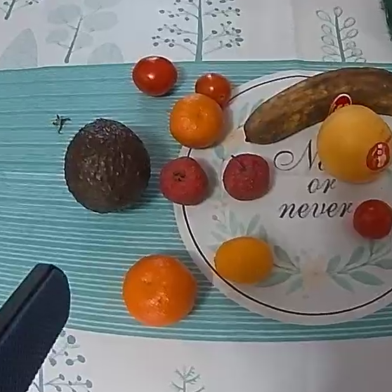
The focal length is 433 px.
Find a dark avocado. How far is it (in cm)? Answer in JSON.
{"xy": [106, 165], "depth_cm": 26.4}
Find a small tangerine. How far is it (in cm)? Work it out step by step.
Location: (244, 258)
Edges: (214, 260), (274, 260)
Apparent size = 274 - 214 = 60 px
Real size: about 3.9 cm
Distance = focal length * real size / apparent size = 433 * 3.9 / 60 = 28.1 cm
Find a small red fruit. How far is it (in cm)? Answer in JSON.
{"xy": [373, 218], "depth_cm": 27.9}
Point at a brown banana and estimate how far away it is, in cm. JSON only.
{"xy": [335, 103], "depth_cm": 31.9}
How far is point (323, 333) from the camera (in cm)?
26.1
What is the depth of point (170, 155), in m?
0.328
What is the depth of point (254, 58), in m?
0.375
